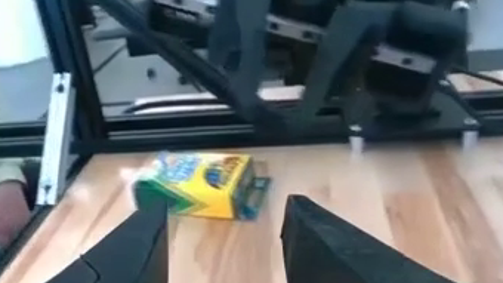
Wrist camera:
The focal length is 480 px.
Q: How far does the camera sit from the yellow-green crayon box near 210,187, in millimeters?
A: Depth: 432 mm.
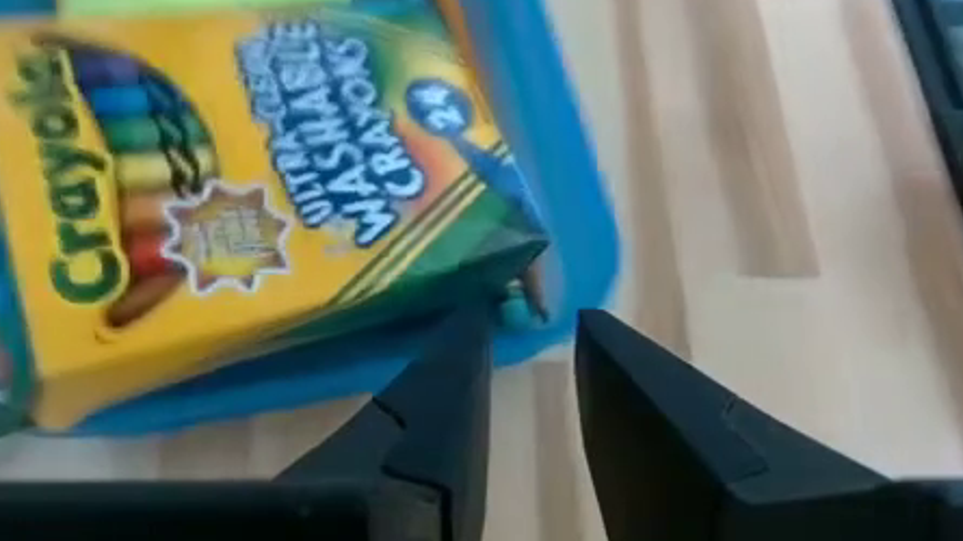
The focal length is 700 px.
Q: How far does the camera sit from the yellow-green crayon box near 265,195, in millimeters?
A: Depth: 125 mm.
